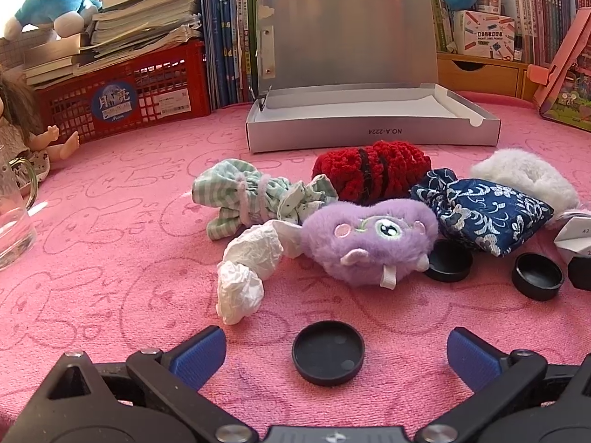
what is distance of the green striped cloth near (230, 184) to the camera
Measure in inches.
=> 8.3 inches
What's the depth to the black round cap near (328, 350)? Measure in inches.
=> 6.2 inches
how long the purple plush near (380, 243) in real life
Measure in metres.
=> 0.074 metres
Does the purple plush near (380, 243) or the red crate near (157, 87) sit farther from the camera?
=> The red crate
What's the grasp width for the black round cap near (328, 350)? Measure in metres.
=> 0.033 metres
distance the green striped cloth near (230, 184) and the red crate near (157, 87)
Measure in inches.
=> 18.3 inches
